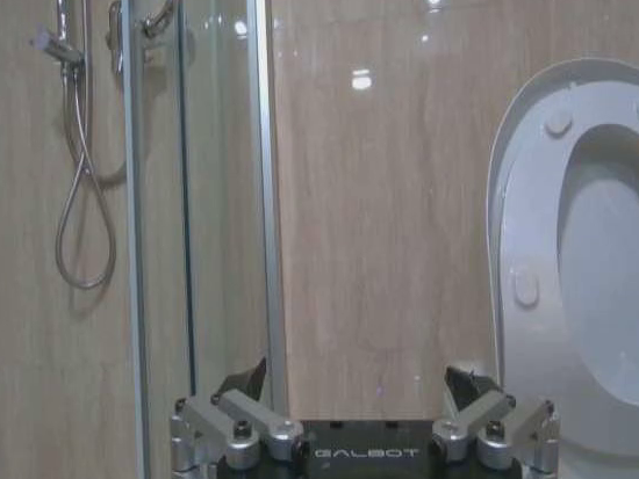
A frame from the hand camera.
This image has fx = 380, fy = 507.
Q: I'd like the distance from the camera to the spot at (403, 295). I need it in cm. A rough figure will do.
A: 87
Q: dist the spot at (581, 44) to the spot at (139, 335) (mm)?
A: 1002
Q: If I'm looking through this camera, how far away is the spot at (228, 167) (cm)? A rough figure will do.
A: 74
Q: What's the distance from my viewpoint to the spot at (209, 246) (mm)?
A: 620
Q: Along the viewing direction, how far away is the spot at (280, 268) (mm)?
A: 923
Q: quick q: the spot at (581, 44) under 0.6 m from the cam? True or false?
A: False.
